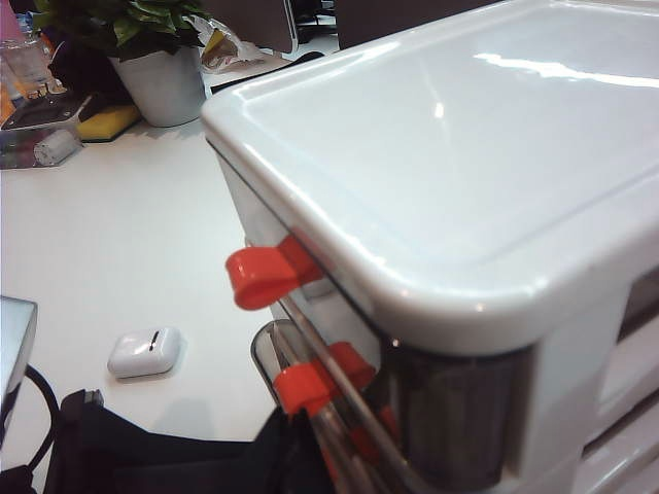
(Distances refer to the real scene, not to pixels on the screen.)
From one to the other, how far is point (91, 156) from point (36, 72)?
49.6 cm

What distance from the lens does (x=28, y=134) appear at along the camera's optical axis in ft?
2.877

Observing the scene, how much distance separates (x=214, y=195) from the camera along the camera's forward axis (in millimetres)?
643

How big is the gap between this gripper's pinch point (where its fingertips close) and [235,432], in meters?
0.270

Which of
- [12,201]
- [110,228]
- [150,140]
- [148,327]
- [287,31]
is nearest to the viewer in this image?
[148,327]

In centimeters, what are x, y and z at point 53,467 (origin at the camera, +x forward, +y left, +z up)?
(17.0, 10.3, -8.1)

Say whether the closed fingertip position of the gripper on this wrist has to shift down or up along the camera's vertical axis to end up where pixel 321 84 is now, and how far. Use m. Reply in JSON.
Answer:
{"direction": "up", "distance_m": 0.086}

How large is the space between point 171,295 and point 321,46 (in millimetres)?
903

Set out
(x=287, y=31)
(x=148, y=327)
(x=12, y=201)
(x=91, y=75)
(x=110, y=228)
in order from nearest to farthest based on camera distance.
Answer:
(x=148, y=327) < (x=110, y=228) < (x=12, y=201) < (x=91, y=75) < (x=287, y=31)

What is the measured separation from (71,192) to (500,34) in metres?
0.728

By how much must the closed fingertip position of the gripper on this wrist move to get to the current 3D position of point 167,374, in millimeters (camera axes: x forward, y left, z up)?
(299, 132, -71)

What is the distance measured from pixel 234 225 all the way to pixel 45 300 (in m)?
0.216

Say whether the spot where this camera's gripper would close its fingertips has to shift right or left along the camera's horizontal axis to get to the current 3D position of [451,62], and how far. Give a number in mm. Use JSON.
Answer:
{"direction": "right", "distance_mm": 45}

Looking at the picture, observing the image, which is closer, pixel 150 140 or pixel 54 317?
pixel 54 317

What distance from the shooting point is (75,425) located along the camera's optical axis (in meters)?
0.188

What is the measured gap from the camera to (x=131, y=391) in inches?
15.23

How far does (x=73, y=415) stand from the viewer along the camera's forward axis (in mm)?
201

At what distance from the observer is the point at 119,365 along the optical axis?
39.0 cm

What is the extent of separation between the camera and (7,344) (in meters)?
0.131

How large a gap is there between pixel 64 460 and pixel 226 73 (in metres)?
1.082

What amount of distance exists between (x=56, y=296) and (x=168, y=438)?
1.319 feet

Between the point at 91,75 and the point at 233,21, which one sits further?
the point at 233,21

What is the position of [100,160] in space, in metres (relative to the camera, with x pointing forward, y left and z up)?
(0.817, 0.408, 0.148)

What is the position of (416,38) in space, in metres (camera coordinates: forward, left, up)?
(0.165, -0.029, 0.073)

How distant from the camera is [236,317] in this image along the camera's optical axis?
43.7 cm

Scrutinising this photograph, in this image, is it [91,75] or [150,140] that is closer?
[150,140]

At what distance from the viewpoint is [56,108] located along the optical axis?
0.946 metres
